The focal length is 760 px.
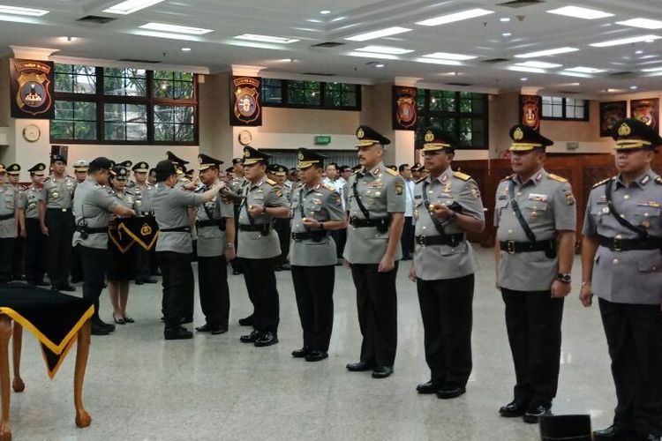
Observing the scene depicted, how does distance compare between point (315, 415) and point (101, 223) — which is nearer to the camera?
point (315, 415)

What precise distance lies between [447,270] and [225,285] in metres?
2.81

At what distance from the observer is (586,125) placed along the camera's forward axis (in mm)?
23562

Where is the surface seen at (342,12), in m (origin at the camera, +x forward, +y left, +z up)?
(12.17, -0.19, 3.32)

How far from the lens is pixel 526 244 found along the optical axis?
158 inches

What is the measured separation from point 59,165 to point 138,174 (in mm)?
1356

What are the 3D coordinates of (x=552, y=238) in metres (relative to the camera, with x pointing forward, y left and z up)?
(4.00, -1.16, -0.09)

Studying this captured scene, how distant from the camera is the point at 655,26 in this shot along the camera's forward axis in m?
13.0

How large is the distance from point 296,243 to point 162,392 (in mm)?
1473

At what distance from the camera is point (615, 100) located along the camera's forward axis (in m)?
23.3

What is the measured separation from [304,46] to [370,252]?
32.1 ft

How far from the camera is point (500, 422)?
409 cm

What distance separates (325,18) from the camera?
12.5 m

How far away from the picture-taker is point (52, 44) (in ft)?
44.2

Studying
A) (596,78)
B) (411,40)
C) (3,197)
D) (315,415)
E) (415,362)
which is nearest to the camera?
(315,415)

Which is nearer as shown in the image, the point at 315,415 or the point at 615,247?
the point at 615,247

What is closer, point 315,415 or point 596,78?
point 315,415

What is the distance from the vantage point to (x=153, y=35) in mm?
12758

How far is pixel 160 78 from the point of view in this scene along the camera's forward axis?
1647 centimetres

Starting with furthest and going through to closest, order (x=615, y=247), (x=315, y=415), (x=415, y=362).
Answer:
(x=415, y=362) > (x=315, y=415) > (x=615, y=247)

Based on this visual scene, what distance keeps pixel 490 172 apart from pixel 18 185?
902cm

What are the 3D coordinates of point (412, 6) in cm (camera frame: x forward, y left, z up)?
(1134, -121, 318)

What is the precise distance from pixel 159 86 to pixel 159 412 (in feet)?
42.5
